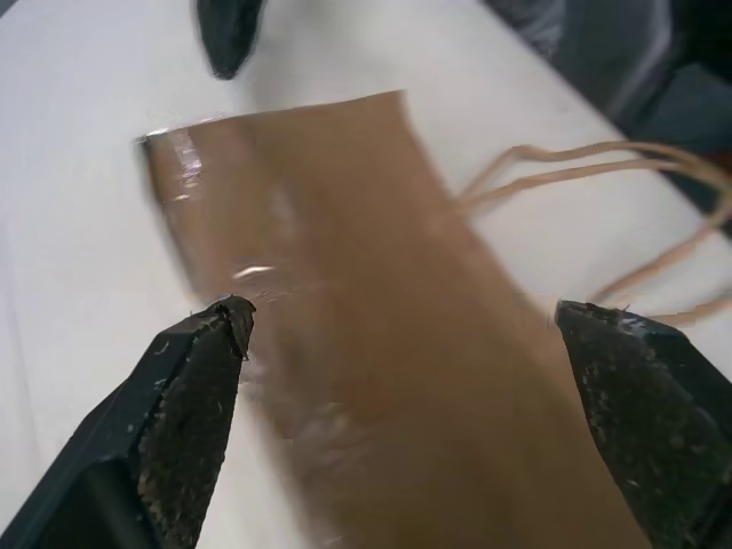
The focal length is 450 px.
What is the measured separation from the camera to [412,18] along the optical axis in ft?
0.907

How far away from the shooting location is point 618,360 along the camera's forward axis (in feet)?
0.255

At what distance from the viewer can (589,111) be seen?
21.9 centimetres

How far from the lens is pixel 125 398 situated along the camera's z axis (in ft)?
0.206

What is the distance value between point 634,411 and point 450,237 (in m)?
0.160

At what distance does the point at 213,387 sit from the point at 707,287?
19.4cm

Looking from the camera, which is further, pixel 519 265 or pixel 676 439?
pixel 519 265

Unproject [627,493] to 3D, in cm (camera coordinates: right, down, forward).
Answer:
(4.5, 3.7, 7.6)

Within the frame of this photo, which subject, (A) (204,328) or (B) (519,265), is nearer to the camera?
(A) (204,328)

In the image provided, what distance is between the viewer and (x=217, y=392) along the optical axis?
0.082 metres

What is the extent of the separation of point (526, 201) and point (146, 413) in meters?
0.200

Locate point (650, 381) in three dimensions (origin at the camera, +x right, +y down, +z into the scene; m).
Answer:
(0.044, 0.016, 0.069)

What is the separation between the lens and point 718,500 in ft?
0.186

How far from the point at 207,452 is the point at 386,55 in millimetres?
261

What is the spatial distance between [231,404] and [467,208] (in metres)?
0.172

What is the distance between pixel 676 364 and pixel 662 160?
17.2cm

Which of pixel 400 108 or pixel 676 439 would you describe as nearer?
pixel 676 439

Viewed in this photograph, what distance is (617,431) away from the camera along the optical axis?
0.078 metres

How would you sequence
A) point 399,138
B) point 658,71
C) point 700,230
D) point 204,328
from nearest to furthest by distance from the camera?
1. point 204,328
2. point 700,230
3. point 399,138
4. point 658,71

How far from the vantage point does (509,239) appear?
0.713ft

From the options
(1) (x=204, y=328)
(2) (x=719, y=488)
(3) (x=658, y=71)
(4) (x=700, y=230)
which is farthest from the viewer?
(3) (x=658, y=71)

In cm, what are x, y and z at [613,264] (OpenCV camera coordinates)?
(10.9, -0.5, 19.6)

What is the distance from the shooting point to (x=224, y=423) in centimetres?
8.4
